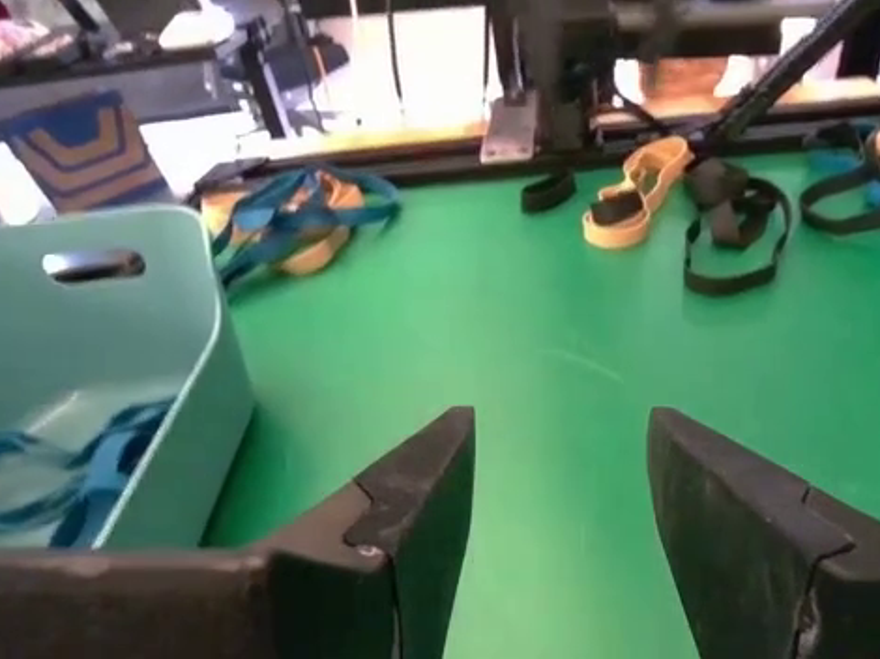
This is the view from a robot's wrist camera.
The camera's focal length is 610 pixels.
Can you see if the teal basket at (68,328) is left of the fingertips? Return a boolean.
true
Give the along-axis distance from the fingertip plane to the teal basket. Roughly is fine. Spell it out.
twenty-four centimetres
